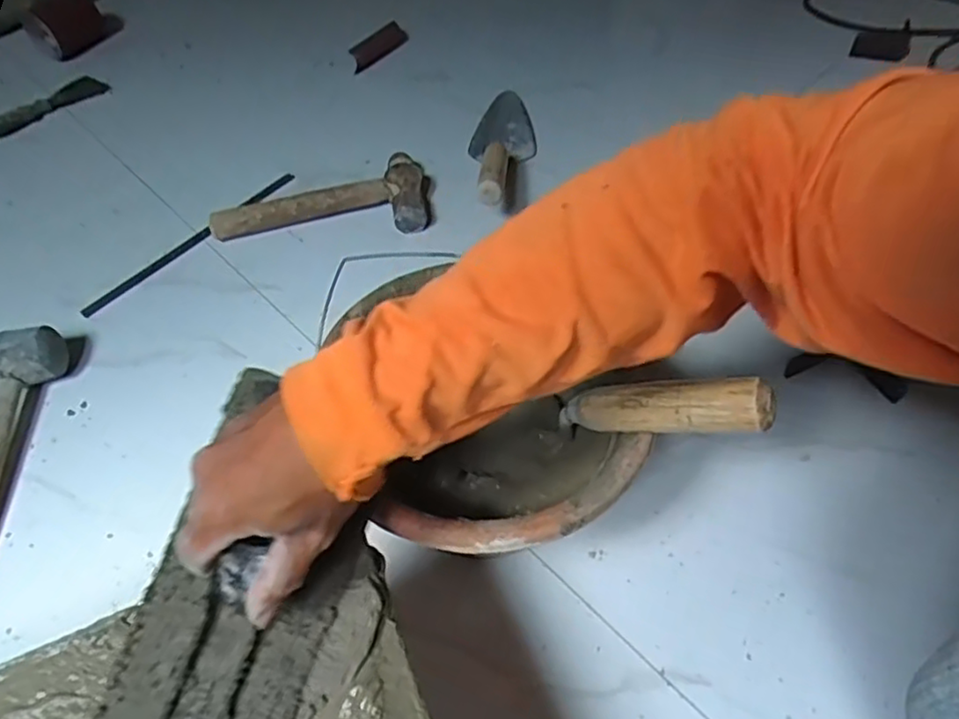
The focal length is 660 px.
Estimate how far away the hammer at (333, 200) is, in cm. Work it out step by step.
Edges: (209, 217), (430, 207)
Physical size across the line of sight: about 29.5 cm
Size in the image = sqrt((430 - 209)^2 + (217 - 207)^2) = 221 px
Distance from the camera = focal length * physical size / size in the image = 660 * 29.5 / 221 = 88.1 cm
